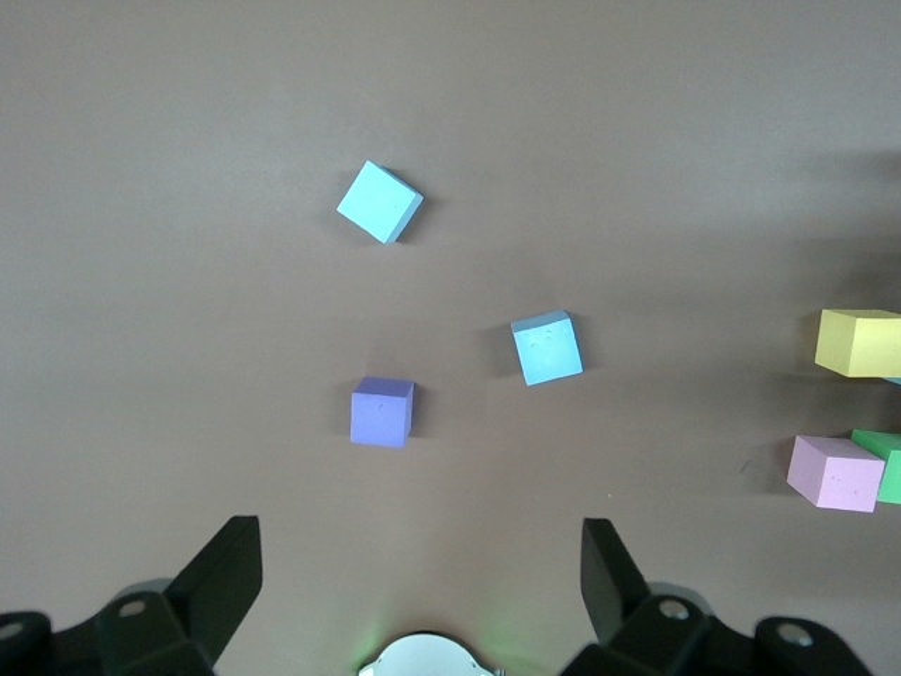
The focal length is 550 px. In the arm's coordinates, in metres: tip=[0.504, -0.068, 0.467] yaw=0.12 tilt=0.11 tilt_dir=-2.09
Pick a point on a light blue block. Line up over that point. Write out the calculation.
Light blue block: pixel (380, 203)
Where the gripper would land: (474, 324)
Offset right in the image: about -0.090 m
Offset up in the image: about 0.133 m
Image right, in the arm's axes = (cos(yaw), sin(yaw)) = (cos(0.12), sin(0.12)) = (0.993, 0.120)
Image up, in the arm's axes = (-sin(yaw), cos(yaw)) = (-0.120, 0.993)
Move = offset right * image right + offset up * image up = -0.090 * (0.993, 0.120) + 0.133 * (-0.120, 0.993) = (-0.105, 0.121) m
Target = tip + move = (0.504, -0.068) + (-0.105, 0.121) = (0.399, 0.053) m
Length of the move = sqrt((-0.105)^2 + 0.121^2) = 0.160 m
Lined up already (within 0.02 m)? 0.160 >= 0.02, so no
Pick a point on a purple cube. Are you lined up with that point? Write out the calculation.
Purple cube: pixel (380, 400)
Where the gripper would land: (474, 324)
Offset right in the image: about -0.100 m
Offset up in the image: about -0.075 m
Image right, in the arm's axes = (cos(yaw), sin(yaw)) = (cos(0.12), sin(0.12)) = (0.993, 0.120)
Image up, in the arm's axes = (-sin(yaw), cos(yaw)) = (-0.120, 0.993)
Move = offset right * image right + offset up * image up = -0.100 * (0.993, 0.120) + (-0.075) * (-0.120, 0.993) = (-0.090, -0.086) m
Target = tip + move = (0.504, -0.068) + (-0.090, -0.086) = (0.414, -0.154) m
Length of the move = sqrt((-0.090)^2 + (-0.086)^2) = 0.124 m
Lined up (within 0.02 m)? 0.124 >= 0.02, so no
